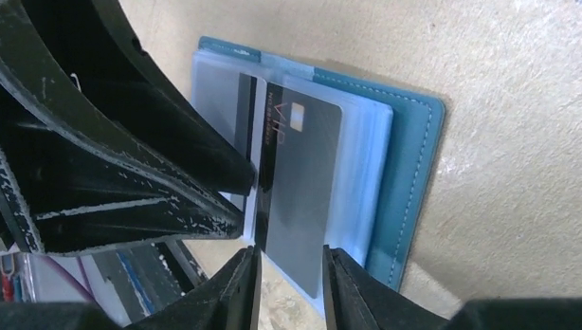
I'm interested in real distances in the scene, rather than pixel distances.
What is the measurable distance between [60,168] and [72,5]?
0.201 ft

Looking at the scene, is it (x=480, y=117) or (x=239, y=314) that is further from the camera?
(x=480, y=117)

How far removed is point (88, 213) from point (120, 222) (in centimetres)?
1.3

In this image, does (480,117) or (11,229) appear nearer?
(480,117)

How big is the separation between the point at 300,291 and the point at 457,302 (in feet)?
0.24

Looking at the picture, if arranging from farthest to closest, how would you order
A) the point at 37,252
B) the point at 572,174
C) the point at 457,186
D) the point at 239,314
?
the point at 37,252 → the point at 457,186 → the point at 572,174 → the point at 239,314

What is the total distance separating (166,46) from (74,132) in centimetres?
16.9

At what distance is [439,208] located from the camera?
0.14 meters

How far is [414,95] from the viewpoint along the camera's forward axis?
144 millimetres

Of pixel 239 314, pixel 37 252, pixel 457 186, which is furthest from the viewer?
pixel 37 252

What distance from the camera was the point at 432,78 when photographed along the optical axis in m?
0.14

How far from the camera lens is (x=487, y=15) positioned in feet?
0.40

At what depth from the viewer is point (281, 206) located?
19.3 cm

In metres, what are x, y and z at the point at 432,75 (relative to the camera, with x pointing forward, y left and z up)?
(0.139, -0.048, 0.031)

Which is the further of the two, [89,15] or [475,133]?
[89,15]

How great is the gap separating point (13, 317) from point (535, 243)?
0.13 meters

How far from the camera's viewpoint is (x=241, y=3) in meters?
0.21

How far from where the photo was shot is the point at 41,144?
0.15m

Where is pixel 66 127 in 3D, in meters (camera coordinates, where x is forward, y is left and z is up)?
(0.128, 0.070, 0.012)

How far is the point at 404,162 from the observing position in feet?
0.49

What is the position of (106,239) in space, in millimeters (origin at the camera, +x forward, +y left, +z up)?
(170, 76, -31)

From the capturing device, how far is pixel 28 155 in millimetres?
143

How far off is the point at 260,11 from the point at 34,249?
14.5cm
